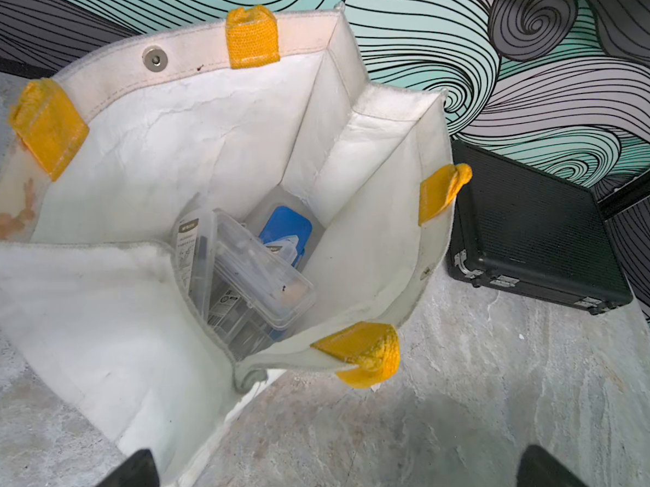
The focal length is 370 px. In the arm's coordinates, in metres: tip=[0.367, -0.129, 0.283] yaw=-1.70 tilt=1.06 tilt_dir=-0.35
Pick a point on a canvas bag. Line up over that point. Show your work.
Canvas bag: pixel (230, 109)
Going straight down, the gripper lands at: (221, 481)
Gap right in the image ≈ -0.048 m, after correcting for the viewing angle (in raw pixels, the point is right of the landing spot)
Gap up in the image ≈ 0.236 m
Image right, in the arm's axes = (cos(yaw), sin(yaw)) = (cos(-1.70), sin(-1.70)) = (-0.129, -0.992)
Image up, in the arm's axes = (-sin(yaw), cos(yaw)) = (0.992, -0.129)
Move = gap right × image right + gap up × image up = -0.048 × (-0.129, -0.992) + 0.236 × (0.992, -0.129) = (0.240, 0.017) m
New position = tip + move = (0.367, -0.129) + (0.240, 0.017) = (0.607, -0.112) m
Length of the move = √(0.240² + 0.017²) = 0.241 m
Lined up already (within 0.02 m)? 0.241 ≥ 0.02, so no
